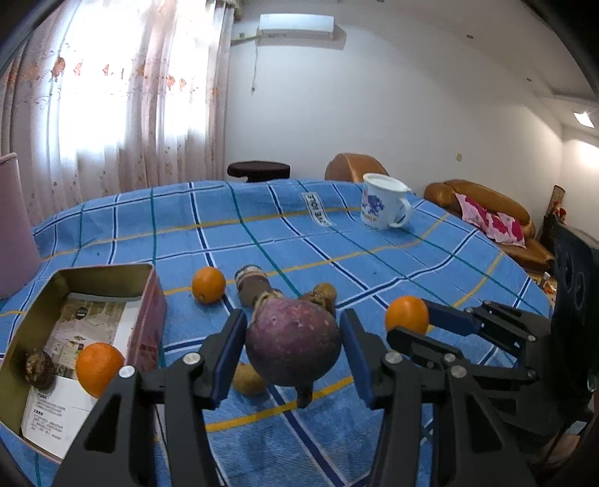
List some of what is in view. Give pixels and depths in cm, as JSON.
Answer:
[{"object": "tin", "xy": [148, 299], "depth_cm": 16.1}, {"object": "purple fruit", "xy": [293, 339], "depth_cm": 9.3}]

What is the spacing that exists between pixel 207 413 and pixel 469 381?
15.5 centimetres

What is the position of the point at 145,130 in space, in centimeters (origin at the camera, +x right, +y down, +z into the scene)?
(-90.1, -76.8, 103.0)

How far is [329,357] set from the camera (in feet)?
0.321

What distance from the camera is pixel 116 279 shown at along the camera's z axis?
189 mm

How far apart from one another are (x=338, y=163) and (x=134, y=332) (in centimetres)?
173.5

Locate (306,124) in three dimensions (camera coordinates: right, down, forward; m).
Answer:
(0.144, -1.418, 2.180)

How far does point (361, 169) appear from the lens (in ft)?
4.404

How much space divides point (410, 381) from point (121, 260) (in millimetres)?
357

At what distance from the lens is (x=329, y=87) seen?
1942mm

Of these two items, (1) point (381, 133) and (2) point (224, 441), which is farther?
(1) point (381, 133)

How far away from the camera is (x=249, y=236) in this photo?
356 mm

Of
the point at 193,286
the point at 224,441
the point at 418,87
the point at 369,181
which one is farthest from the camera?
the point at 418,87

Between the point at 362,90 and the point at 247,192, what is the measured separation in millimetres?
2407

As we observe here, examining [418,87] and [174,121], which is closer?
[174,121]

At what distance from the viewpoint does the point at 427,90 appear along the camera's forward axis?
5.910 ft

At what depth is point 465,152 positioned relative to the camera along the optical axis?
2.102 meters

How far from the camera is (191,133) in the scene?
167.5 centimetres
